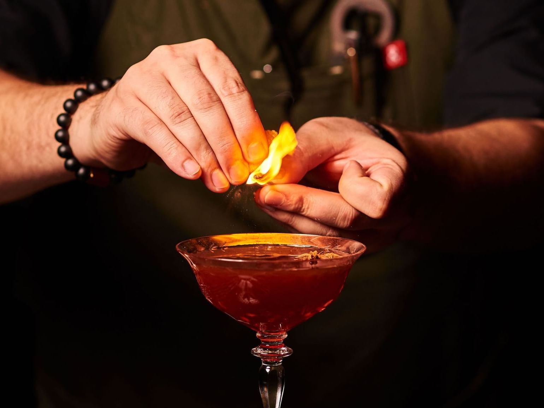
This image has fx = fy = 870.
Range to the beaded bracelet? I need it in m. Round it. Answer: Roughly 0.49 m from the viewpoint.
What would the glass rim measure tip to tip? I need it in m. Round it. Answer: About 0.09 m, I think.
From this vantage point, how far off is the glass rim? I need it in m. Round it. Answer: It's about 0.43 m away.
